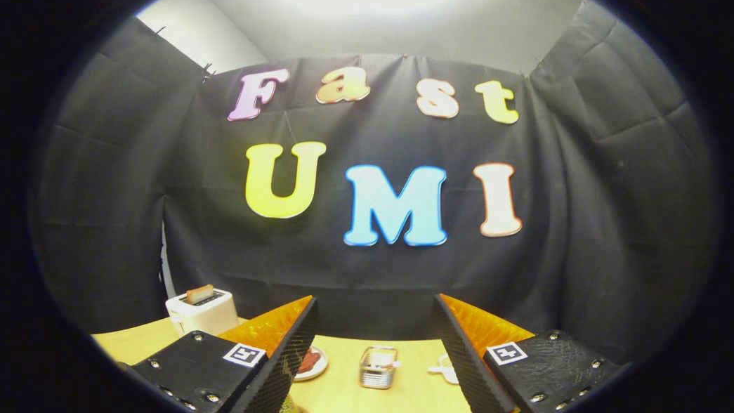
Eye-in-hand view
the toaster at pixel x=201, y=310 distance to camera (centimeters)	41
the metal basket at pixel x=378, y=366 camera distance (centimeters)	38
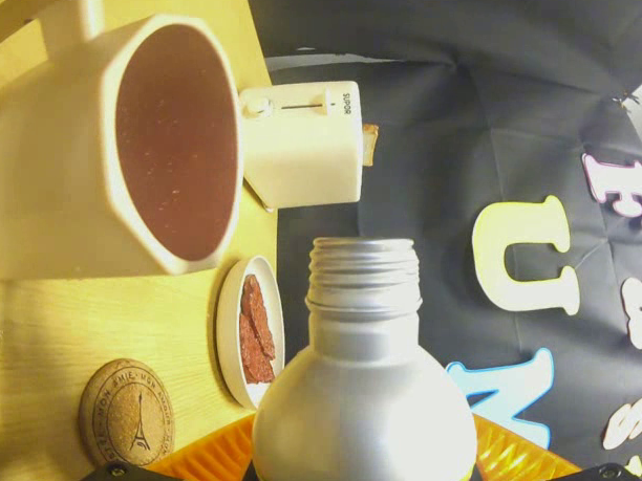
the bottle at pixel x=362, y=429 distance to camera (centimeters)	7
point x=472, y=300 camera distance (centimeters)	68
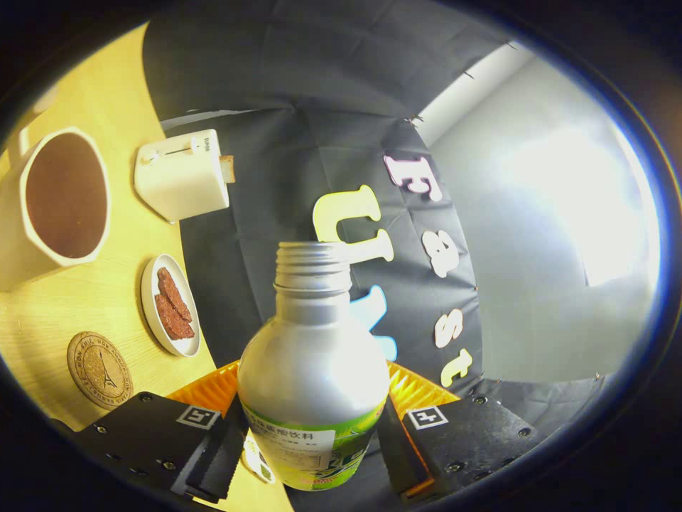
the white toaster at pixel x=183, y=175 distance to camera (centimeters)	30
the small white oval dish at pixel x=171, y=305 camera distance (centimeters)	31
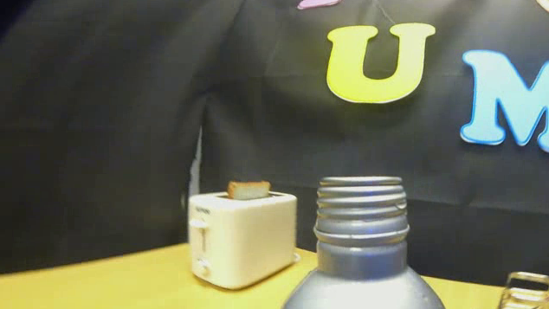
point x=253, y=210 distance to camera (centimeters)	48
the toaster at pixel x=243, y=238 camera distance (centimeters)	45
